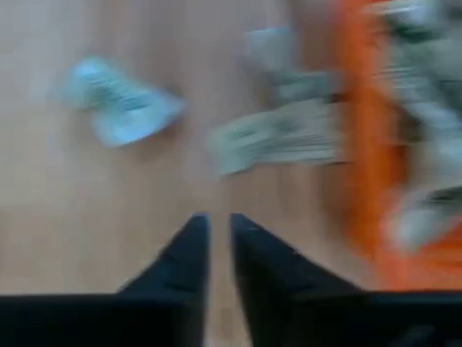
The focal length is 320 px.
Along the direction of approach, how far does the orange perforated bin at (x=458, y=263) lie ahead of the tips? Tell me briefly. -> Estimated 1.5 cm.
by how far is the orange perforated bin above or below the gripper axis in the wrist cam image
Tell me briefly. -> Approximately 2.8 cm down.
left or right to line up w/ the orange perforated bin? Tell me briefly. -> Right.
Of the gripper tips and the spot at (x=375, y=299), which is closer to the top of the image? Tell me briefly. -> The gripper tips are nearer the top of the image than the spot at (x=375, y=299).
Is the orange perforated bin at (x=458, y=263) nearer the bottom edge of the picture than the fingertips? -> Yes.
